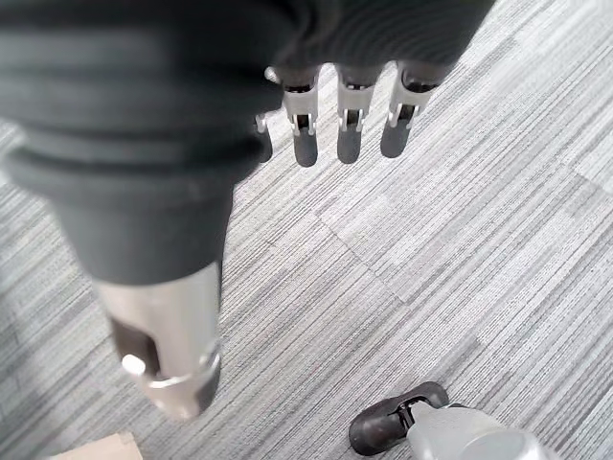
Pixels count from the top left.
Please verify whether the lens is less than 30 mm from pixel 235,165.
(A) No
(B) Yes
(A)
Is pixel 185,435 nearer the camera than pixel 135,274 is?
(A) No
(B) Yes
(A)
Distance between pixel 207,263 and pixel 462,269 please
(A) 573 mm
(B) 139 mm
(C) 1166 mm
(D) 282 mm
(A)
